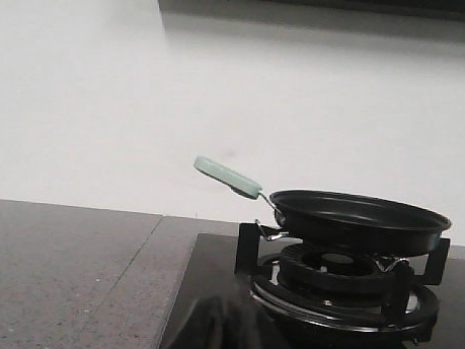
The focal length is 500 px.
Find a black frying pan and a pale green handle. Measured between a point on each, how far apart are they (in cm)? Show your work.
Black frying pan: at (396, 235), depth ≈ 39.4 cm
Pale green handle: at (245, 187), depth ≈ 41.2 cm
Difference in the image plane ≈ 12.5 cm
Depth difference = 41.2 − 39.4 = 1.8 cm
Total distance = √(difference in the image plane² + depth difference²) = √(12.5² + 1.8²) = 12.6 cm
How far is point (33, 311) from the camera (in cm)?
39.8
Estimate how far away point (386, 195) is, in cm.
74.7
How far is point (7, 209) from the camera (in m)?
0.702
